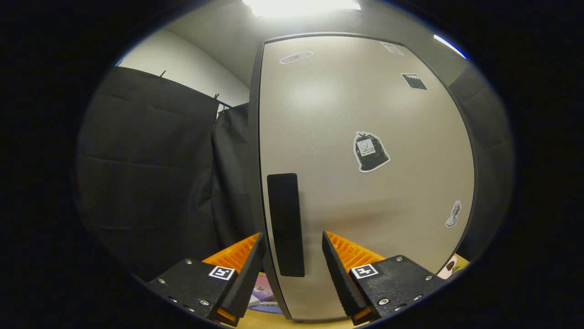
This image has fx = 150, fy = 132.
[request] From the camera, how far is the surface at (369, 192)?
[reply] Around 16 centimeters.
[request] From the camera, how far is the surface at (214, 121)?
[reply] Around 102 centimeters.
[request] From the camera, how far is the surface at (383, 176)?
[reply] Around 16 centimeters.
[request] From the camera, how far is the surface at (258, 178)?
[reply] Around 19 centimeters.
[request] From the camera, how far is the surface at (342, 272)?
[reply] Around 7 centimeters.
[request] From the camera, how far is the surface at (389, 208)?
[reply] Around 15 centimeters.
[request] Tell me the distance from the viewpoint to the surface at (214, 231).
[reply] It's roughly 74 centimeters from the lens.
